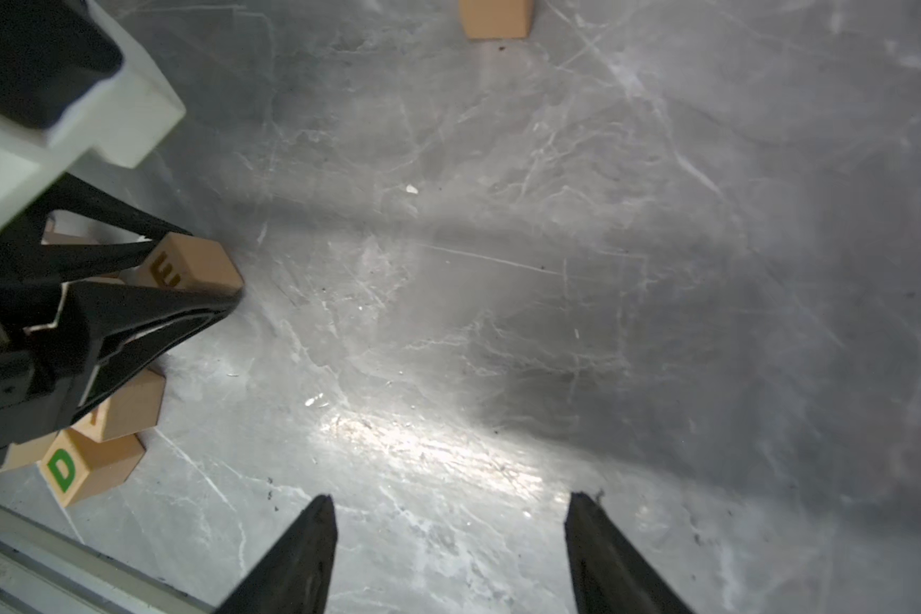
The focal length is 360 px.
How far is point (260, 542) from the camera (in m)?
0.202
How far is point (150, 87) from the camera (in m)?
0.096
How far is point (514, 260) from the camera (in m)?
0.162
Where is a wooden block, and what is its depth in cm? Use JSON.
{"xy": [82, 466], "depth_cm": 19.5}
